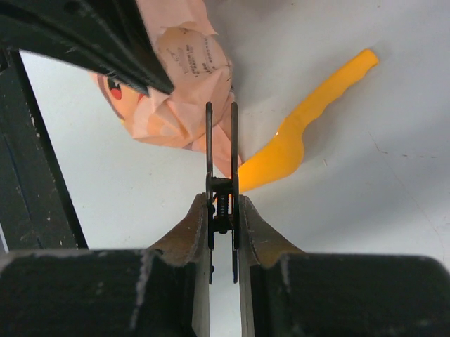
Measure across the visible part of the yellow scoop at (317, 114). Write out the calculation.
Physical size ≈ 19.3 cm
Opposite edges: (247, 190), (374, 55)
Size in the image = √((374 - 247)² + (190 - 55)²) = 185 px
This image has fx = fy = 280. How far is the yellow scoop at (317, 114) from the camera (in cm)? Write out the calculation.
Depth = focal length · physical size / size in the image = 280 · 19.3 / 185 = 29.2 cm
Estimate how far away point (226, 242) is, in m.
0.33
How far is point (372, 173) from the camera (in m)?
0.29
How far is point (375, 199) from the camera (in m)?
0.29
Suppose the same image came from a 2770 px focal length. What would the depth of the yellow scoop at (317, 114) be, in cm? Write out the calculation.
Depth = focal length · physical size / size in the image = 2770 · 19.3 / 185 = 289.0 cm
